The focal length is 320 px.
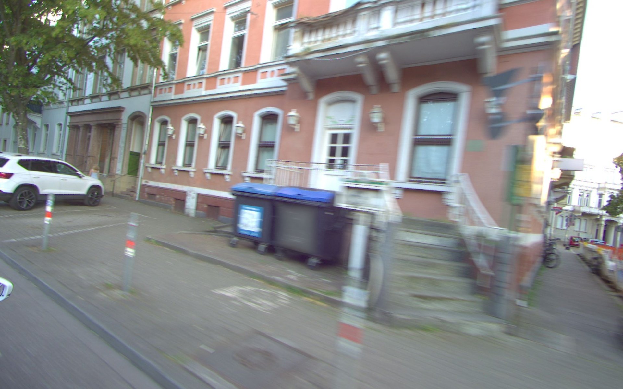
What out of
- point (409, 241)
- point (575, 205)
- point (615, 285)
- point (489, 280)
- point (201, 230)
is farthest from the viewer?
point (575, 205)

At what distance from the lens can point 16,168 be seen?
9.27 m

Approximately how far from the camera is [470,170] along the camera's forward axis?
265 inches

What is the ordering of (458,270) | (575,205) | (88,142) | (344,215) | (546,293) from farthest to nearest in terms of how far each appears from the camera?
(575,205)
(88,142)
(546,293)
(344,215)
(458,270)

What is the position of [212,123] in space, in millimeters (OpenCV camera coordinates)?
(-4091, -3105, 12967)

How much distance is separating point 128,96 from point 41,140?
13.4 meters

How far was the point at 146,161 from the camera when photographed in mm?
15764

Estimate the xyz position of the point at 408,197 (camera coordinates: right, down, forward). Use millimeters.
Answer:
(2222, -131, 7492)

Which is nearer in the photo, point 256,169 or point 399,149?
point 399,149

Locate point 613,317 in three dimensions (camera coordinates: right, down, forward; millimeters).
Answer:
(5867, 2155, 6261)

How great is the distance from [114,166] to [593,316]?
20078 millimetres

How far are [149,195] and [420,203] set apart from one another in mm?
12999

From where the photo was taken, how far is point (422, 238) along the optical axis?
5411 millimetres

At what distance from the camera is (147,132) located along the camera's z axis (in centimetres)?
1584

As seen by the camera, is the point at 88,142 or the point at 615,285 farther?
the point at 88,142

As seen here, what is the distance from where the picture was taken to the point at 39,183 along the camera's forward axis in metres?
9.87

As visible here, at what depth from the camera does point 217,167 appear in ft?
42.3

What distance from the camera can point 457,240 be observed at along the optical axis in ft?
17.5

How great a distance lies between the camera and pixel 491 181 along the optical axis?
653cm

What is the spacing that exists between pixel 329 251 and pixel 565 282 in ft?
28.8

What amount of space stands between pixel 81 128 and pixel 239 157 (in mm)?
14867

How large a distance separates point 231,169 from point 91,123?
43.0 feet

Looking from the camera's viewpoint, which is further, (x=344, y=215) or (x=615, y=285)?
(x=615, y=285)
